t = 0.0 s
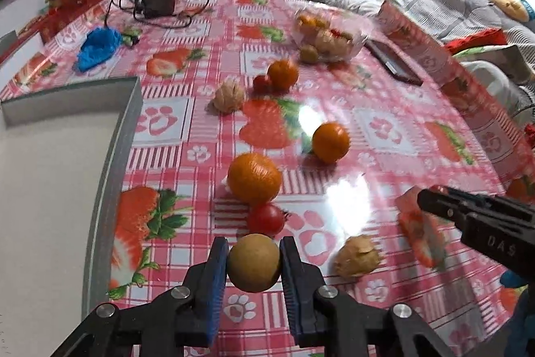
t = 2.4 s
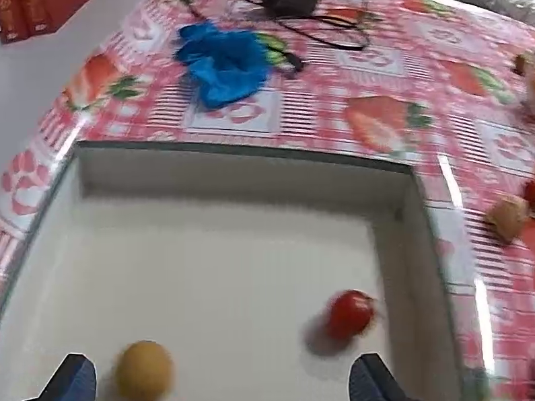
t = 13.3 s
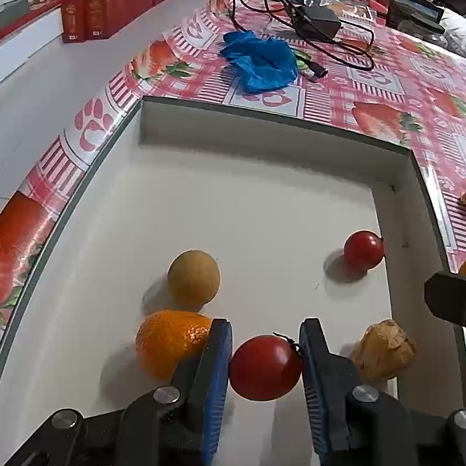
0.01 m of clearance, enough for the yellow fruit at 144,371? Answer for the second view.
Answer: No.
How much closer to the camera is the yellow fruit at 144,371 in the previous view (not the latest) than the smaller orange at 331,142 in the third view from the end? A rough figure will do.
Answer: 0.04 m.
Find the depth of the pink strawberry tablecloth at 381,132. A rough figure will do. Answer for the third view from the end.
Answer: 0.25 m.
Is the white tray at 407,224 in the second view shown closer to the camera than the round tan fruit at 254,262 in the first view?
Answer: No.
